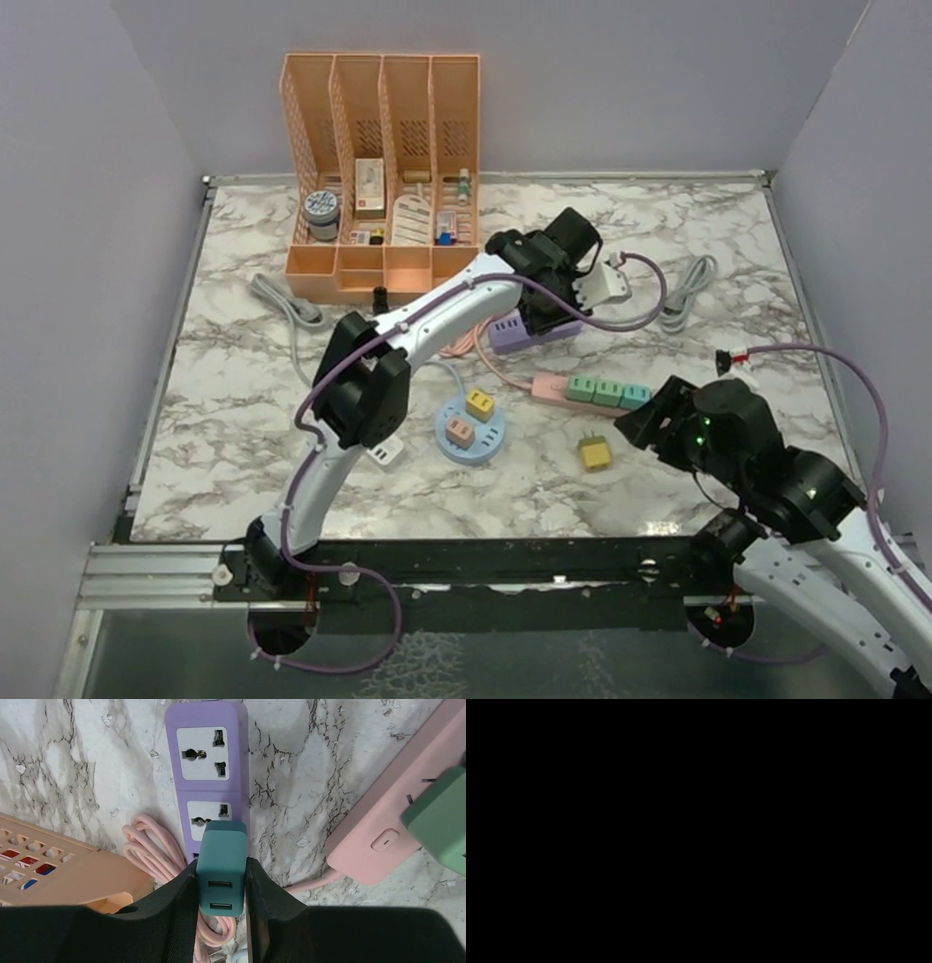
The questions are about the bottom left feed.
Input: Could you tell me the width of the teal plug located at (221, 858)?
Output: From the image, the width of the teal plug located at (221, 858) is estimated at 0.024 m.
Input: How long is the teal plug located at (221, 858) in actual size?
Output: A ruler laid along the teal plug located at (221, 858) would read about 0.057 m.
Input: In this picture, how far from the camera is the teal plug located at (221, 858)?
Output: The estimated depth of the teal plug located at (221, 858) from the camera is 0.124 m.
